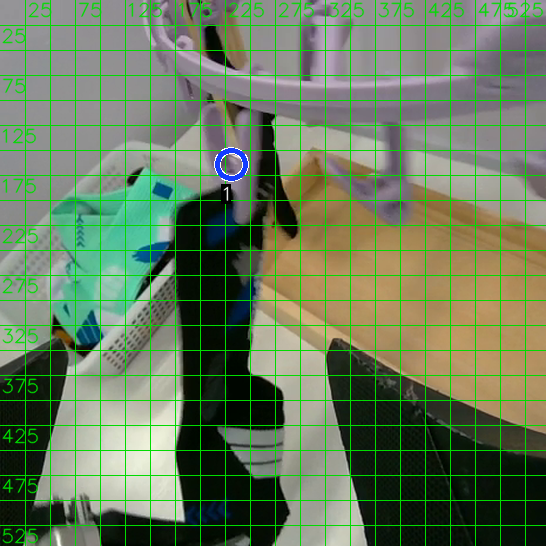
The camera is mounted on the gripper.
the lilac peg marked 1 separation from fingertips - 12 cm.
